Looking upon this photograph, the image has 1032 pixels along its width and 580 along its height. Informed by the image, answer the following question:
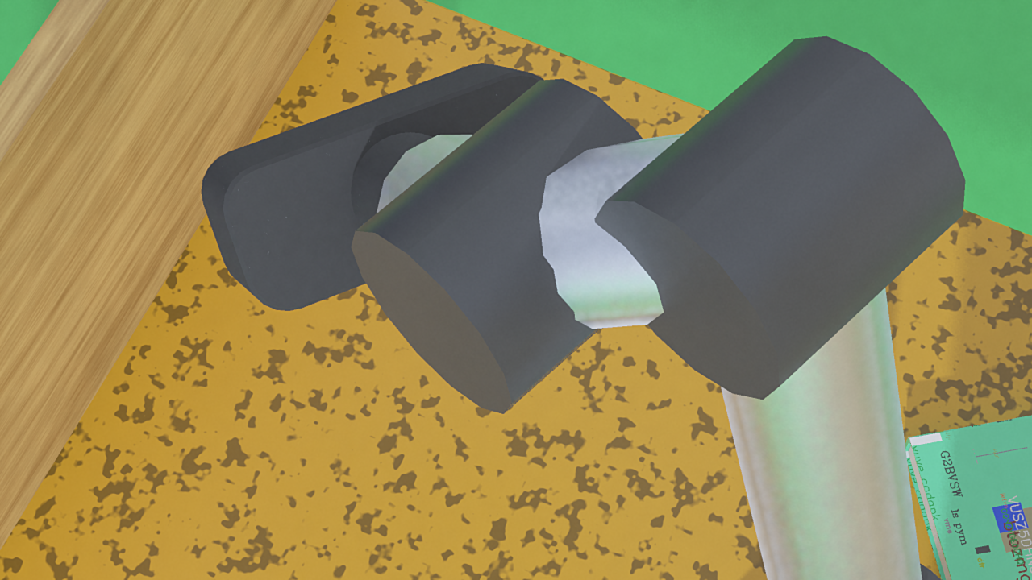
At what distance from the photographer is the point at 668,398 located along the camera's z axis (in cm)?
100.2

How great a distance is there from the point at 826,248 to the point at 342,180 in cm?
24.2

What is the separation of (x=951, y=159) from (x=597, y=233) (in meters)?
0.100

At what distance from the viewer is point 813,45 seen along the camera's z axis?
1.746ft

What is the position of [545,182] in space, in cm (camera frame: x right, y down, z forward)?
(0.9, -3.1, 55.4)

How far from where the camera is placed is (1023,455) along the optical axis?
3.179 ft

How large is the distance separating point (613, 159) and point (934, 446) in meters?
0.477

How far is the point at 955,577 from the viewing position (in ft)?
3.085

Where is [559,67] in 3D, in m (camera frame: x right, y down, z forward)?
(0.025, -0.128, 1.094)

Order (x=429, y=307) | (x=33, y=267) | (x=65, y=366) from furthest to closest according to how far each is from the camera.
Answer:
(x=65, y=366), (x=33, y=267), (x=429, y=307)

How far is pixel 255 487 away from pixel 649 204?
1.698 ft

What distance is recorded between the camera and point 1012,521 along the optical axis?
95.3cm

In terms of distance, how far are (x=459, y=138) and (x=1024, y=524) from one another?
0.452m

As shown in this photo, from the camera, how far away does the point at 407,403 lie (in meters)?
1.001

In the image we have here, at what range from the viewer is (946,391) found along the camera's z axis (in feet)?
3.292

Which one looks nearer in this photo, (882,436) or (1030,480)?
(882,436)

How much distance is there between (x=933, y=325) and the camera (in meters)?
1.021

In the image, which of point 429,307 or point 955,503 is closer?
point 429,307

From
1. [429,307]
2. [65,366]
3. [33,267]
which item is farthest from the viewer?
[65,366]

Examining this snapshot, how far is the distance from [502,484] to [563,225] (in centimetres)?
45.2

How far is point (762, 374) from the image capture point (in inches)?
20.47

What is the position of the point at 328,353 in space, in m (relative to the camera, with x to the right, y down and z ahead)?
(-0.100, 0.034, 1.013)

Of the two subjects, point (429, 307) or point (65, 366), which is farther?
point (65, 366)
